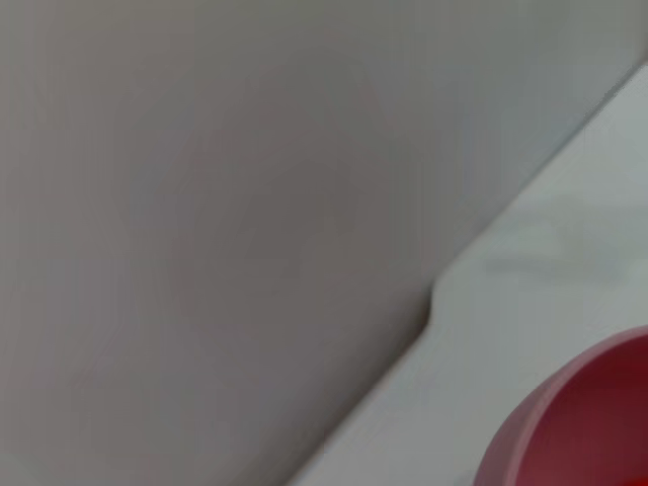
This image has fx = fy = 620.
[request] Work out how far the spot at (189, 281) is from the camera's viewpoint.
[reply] 11.8 in
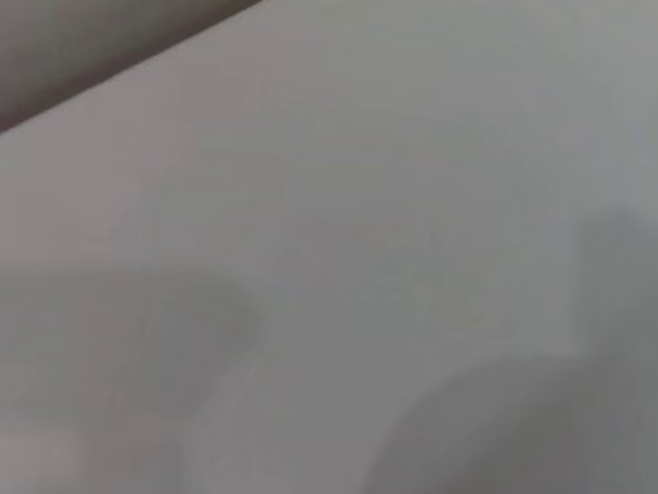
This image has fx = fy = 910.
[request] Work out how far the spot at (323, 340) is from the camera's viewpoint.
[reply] 12.6 in
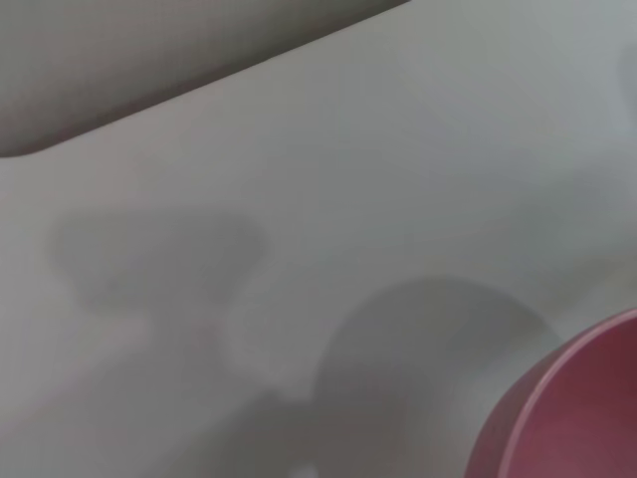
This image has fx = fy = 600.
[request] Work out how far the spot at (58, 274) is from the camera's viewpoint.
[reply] 11.8 in
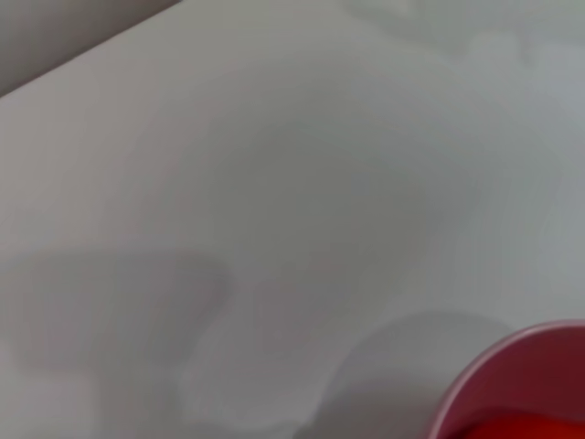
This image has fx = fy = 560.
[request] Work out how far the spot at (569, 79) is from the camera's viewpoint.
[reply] 13.5 in
